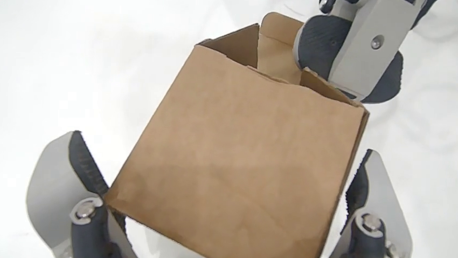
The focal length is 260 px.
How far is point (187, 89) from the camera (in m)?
0.114
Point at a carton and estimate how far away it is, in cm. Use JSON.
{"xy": [249, 164], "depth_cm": 9.8}
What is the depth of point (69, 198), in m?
0.078
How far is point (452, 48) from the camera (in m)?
0.216
